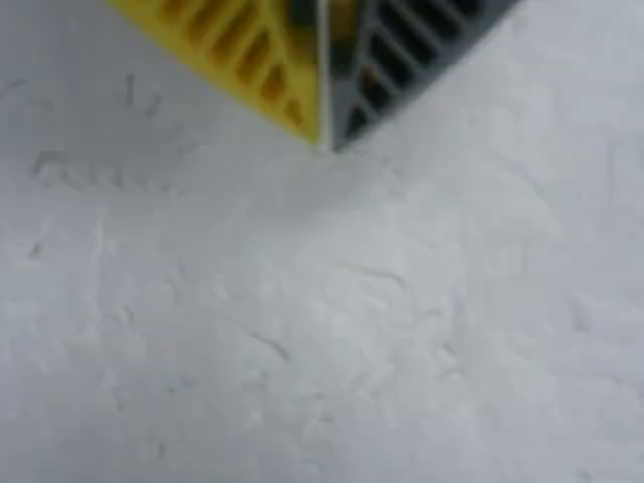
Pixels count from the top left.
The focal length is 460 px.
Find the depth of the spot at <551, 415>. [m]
Approximately 0.142 metres.

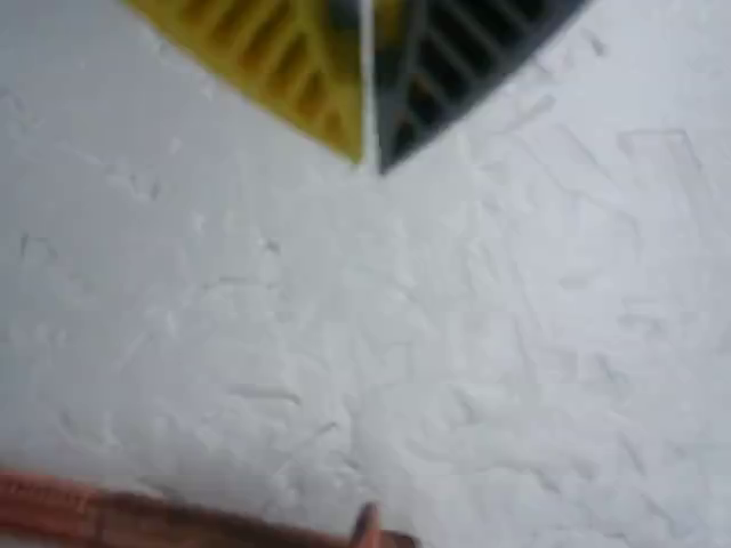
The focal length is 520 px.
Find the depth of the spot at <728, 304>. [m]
Approximately 0.183 metres.

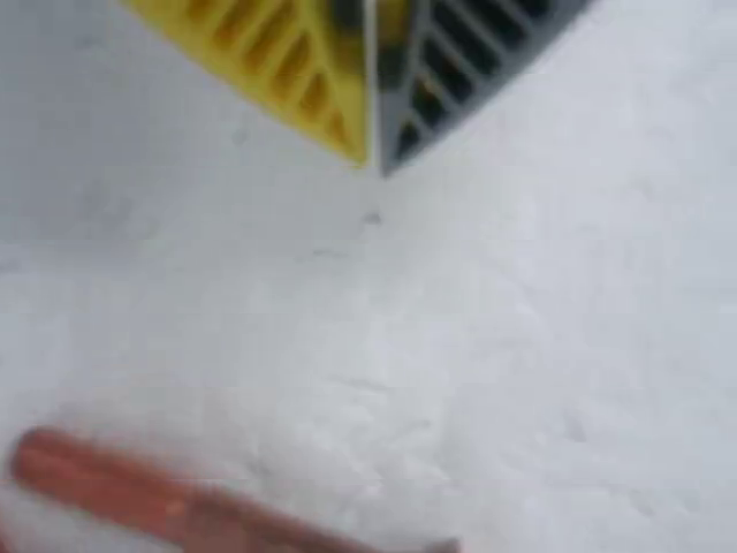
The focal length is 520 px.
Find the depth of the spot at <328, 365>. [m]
Approximately 0.162 metres.

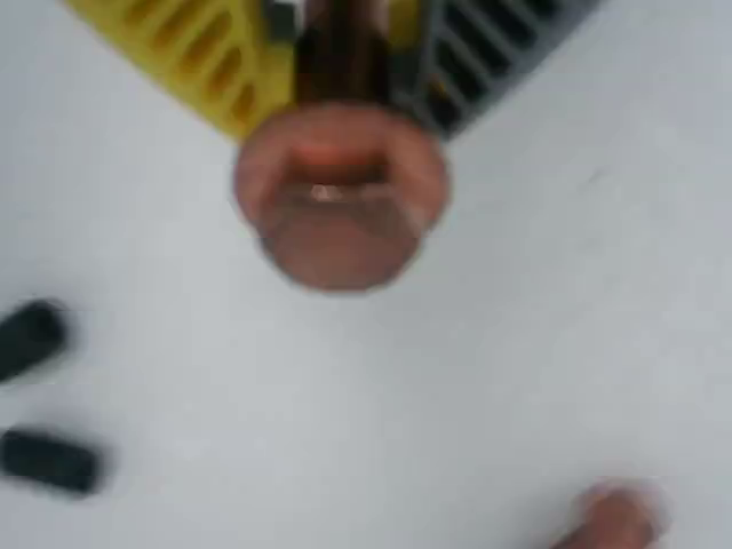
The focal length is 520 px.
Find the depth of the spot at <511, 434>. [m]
Approximately 0.271 metres.

